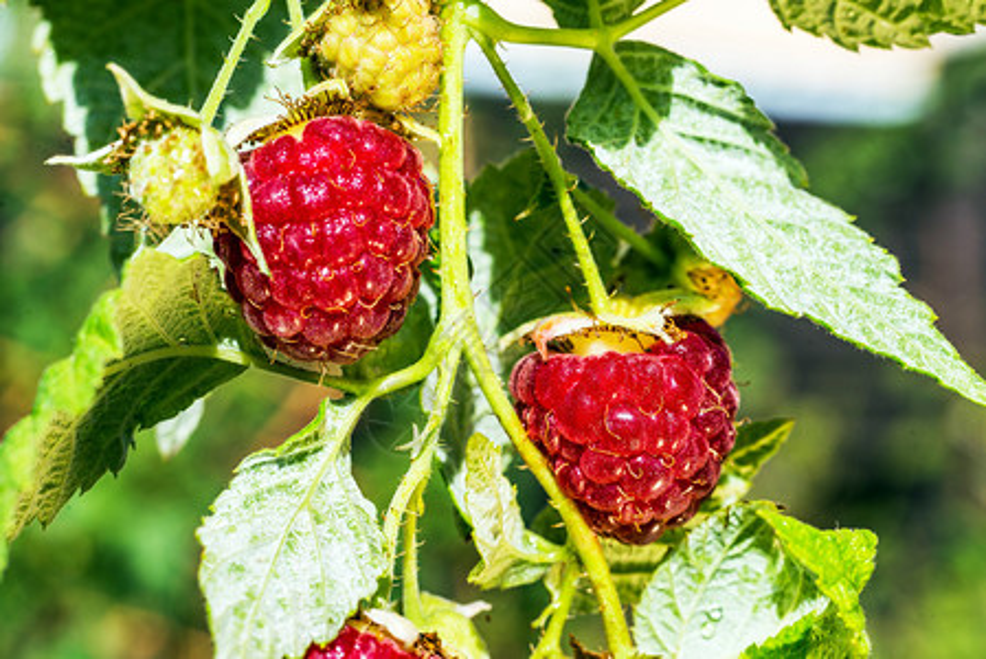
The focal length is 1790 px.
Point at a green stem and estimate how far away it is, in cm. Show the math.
Pixel: (554, 179)
Edge pixels: (482, 36), (607, 306)
Size in the image = sqrt((607 - 482)**2 + (306 - 36)**2) = 298 px
Actual size ~ 3.0 cm
Depth = focal length * actual size / size in the image = 1790 * 3.0 / 298 = 18.0 cm
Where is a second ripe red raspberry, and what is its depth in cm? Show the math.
Pixel: (332, 238)
Edge pixels: (306, 361), (359, 119)
Size in the image = sqrt((359 - 306)**2 + (361 - 119)**2) = 248 px
Actual size ~ 2.3 cm
Depth = focal length * actual size / size in the image = 1790 * 2.3 / 248 = 16.6 cm
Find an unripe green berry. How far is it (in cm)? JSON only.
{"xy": [172, 176], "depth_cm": 15.9}
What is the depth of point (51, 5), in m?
0.20
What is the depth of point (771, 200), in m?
0.18
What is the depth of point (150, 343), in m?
0.17
